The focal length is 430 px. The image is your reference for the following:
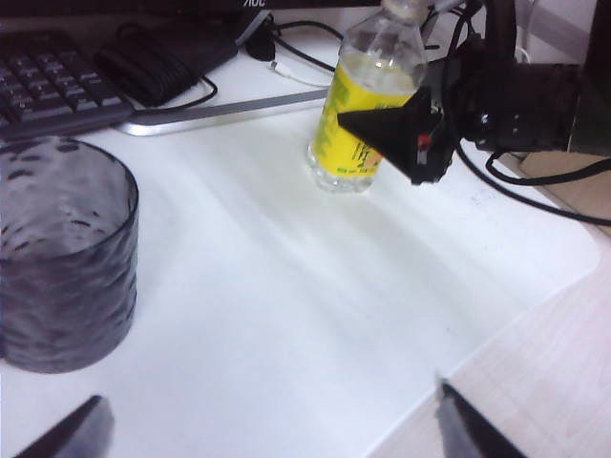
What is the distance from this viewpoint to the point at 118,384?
232 millimetres

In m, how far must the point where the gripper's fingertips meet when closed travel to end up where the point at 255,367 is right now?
0.17

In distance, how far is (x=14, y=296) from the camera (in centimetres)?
17.4

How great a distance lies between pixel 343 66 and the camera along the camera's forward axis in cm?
31.6

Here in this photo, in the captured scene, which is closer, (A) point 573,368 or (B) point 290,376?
(B) point 290,376

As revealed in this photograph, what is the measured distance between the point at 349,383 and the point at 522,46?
25.62 inches

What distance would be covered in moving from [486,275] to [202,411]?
0.843ft

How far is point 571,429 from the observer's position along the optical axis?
29.7 cm

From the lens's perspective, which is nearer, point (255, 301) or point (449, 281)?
point (255, 301)

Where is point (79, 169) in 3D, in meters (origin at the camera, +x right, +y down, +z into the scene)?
(-0.117, -0.031, 0.219)

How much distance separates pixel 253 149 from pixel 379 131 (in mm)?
134

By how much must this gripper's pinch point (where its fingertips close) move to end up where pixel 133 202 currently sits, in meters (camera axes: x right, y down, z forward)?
(-0.075, -0.051, 0.108)

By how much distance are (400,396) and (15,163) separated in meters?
0.25

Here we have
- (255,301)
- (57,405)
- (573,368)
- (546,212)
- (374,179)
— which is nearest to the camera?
(57,405)

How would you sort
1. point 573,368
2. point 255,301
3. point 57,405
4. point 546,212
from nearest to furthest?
1. point 57,405
2. point 255,301
3. point 573,368
4. point 546,212

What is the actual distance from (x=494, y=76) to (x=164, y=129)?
26.3 centimetres

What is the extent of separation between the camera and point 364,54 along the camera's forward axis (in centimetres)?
30.1

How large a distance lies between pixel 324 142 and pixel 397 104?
7.2 centimetres

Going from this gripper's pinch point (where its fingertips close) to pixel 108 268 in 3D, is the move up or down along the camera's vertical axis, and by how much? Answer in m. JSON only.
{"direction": "up", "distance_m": 0.021}

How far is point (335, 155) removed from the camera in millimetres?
358

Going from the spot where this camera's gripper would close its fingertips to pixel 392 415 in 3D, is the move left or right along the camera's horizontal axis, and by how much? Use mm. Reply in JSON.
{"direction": "right", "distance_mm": 57}

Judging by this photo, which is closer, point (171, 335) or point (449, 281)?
point (171, 335)

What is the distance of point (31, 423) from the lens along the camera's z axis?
0.21m

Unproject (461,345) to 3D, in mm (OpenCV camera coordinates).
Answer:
(107, 84, 315)

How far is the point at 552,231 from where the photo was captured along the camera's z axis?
44.5cm

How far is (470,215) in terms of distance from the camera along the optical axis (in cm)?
42.6

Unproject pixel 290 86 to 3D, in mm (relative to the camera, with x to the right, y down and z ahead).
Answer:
(-26, -164, 494)
